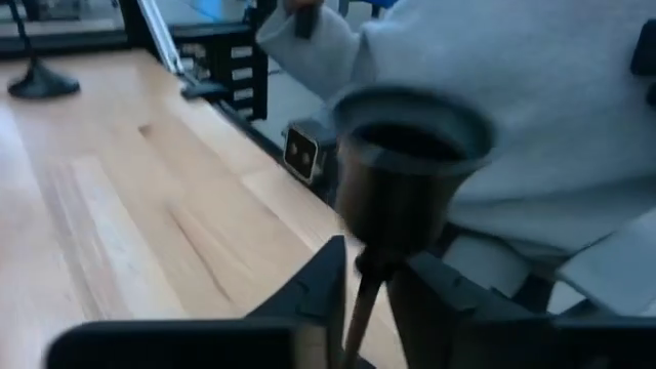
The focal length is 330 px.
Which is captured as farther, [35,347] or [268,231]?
[268,231]

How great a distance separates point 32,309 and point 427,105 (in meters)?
0.251

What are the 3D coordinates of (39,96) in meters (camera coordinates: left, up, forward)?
(0.345, 0.109, 0.389)

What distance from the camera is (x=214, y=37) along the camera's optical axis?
23.69 inches

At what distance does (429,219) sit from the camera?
6.6cm

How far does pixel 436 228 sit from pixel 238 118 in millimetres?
378

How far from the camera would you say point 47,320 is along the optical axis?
0.191 meters

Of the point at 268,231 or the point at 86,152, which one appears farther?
the point at 86,152

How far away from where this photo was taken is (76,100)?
0.404 m

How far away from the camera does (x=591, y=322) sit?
0.035 metres

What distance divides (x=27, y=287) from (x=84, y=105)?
0.901 feet

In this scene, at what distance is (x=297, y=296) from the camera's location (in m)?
0.065

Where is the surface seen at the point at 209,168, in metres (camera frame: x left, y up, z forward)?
(0.118, 0.019, 0.324)

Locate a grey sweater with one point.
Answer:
(554,114)

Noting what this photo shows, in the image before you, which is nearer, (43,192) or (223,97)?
(43,192)

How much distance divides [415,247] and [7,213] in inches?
12.68

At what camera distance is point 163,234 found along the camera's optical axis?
25.2 centimetres

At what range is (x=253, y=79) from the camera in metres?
0.682
